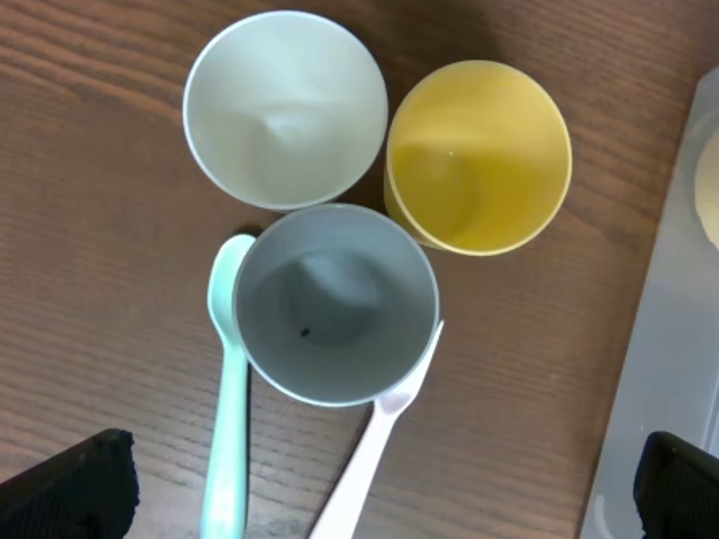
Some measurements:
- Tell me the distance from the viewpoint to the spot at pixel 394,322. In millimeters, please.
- 251 millimetres, roughly.
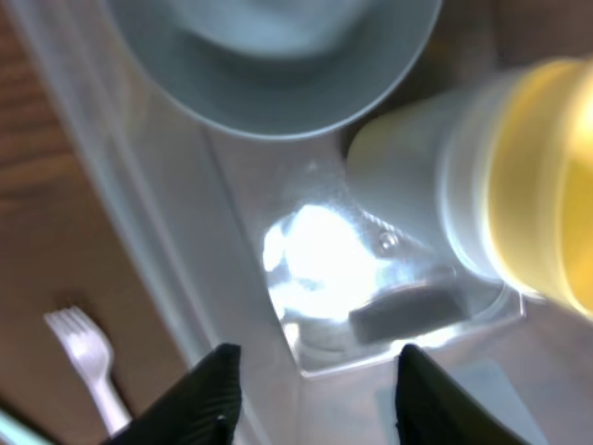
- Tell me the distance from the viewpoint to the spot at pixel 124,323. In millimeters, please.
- 262 millimetres, roughly.
